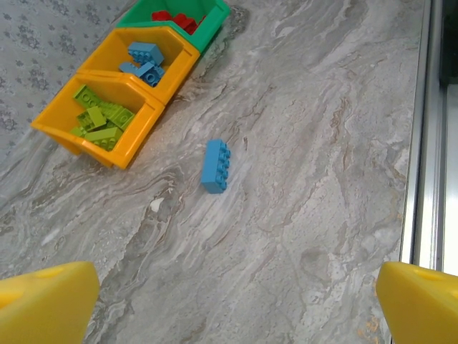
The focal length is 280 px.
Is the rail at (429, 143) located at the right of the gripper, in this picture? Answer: Yes
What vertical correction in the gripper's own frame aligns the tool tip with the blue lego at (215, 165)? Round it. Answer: 7 centimetres down
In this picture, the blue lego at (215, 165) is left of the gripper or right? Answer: Left
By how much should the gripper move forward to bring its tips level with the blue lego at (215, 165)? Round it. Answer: Roughly 25 centimetres
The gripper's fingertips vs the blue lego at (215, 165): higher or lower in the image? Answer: Lower
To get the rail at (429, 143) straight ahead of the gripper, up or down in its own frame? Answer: Down
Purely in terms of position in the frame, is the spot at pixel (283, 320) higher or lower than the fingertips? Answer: Lower
